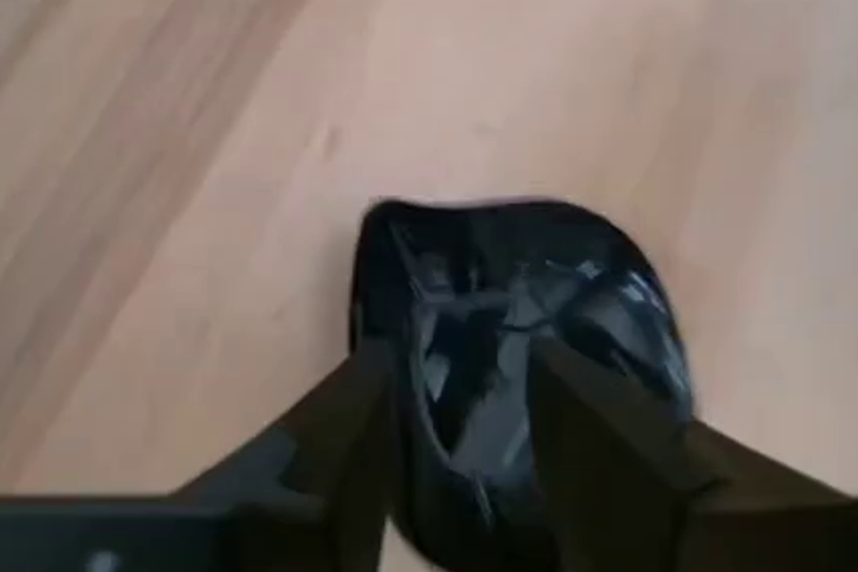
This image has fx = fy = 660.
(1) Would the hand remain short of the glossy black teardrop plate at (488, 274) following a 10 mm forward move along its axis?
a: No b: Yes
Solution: b: Yes
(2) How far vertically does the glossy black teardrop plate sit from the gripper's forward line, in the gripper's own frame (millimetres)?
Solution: Up 4 mm.
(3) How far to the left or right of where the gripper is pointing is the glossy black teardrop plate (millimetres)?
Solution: Right 7 mm.
